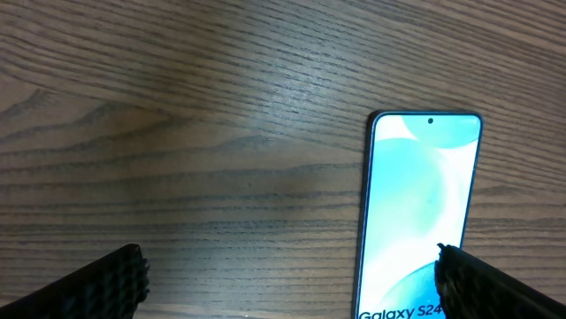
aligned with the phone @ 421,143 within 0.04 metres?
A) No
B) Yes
A
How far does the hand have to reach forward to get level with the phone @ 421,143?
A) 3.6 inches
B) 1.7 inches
A
